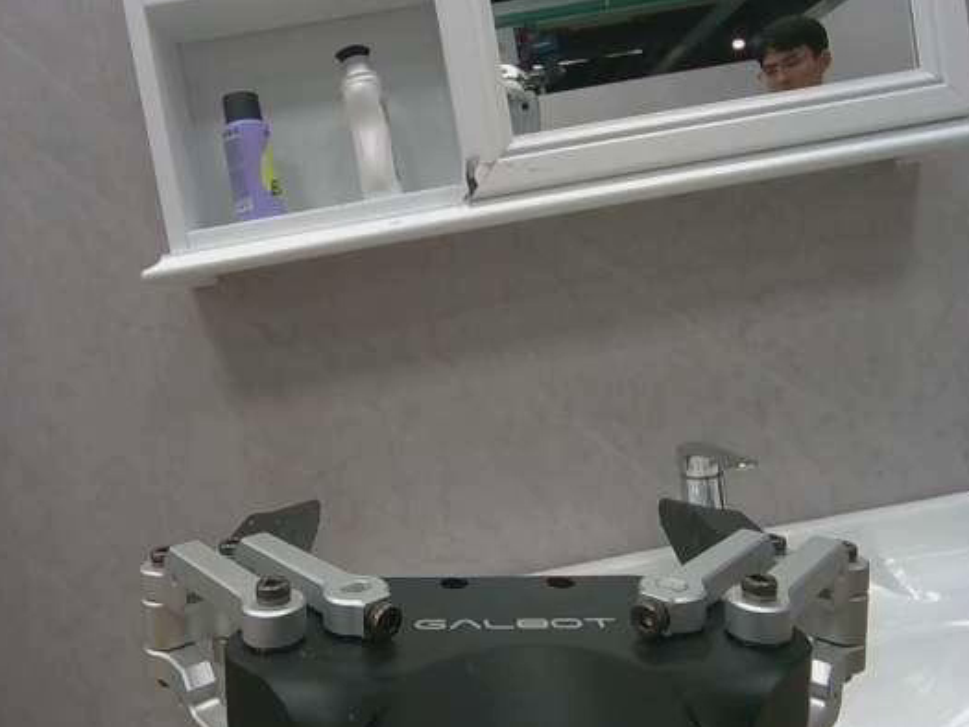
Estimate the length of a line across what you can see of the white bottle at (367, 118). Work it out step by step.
True size ≈ 14.0 cm
Opposite edges: (353, 47), (382, 194)
Size in pixels = √((382 − 353)² + (194 − 47)²) = 150 px
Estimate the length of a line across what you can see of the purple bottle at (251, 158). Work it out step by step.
True size ≈ 11.7 cm
Opposite edges: (241, 91), (261, 217)
Size in pixels = √((261 − 241)² + (217 − 91)²) = 128 px
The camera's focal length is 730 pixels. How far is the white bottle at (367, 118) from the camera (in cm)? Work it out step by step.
Depth = focal length × true size ÷ size in pixels = 730 × 14.0 ÷ 150 = 68.1 cm
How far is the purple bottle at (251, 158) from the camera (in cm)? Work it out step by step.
Depth = focal length × true size ÷ size in pixels = 730 × 11.7 ÷ 128 = 66.7 cm
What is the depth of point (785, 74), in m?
0.687
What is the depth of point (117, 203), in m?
0.748
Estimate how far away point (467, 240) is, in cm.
75.6
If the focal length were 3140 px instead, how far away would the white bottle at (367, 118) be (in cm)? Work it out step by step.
Depth = focal length × true size ÷ size in pixels = 3140 × 14.0 ÷ 150 = 293.1 cm
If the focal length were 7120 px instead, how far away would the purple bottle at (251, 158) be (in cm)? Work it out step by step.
Depth = focal length × true size ÷ size in pixels = 7120 × 11.7 ÷ 128 = 650.8 cm
